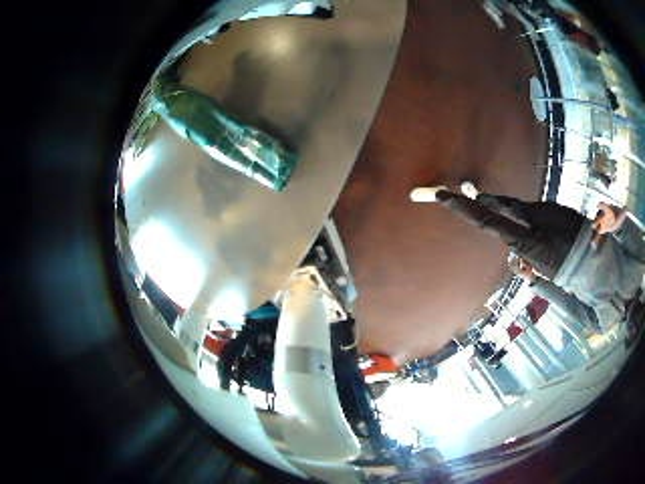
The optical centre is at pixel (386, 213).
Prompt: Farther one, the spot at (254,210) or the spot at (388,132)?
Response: spot at (388,132)

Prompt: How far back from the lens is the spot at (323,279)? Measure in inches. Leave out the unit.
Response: 10.4

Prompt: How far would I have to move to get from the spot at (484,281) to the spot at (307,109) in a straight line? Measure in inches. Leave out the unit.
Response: 110.2

